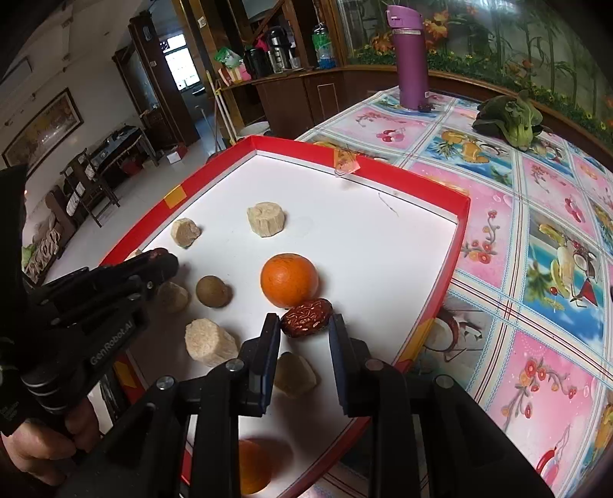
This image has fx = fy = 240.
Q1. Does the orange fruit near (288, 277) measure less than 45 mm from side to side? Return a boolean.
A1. true

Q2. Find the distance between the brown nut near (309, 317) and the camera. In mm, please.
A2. 117 mm

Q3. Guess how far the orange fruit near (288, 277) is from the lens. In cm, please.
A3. 12.3 cm

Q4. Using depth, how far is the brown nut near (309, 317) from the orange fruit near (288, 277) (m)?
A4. 0.024 m

